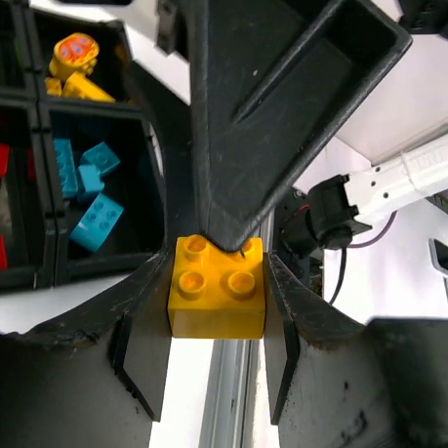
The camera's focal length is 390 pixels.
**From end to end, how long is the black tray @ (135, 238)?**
7.0 inches.

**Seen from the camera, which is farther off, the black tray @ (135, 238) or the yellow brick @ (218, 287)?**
The black tray.

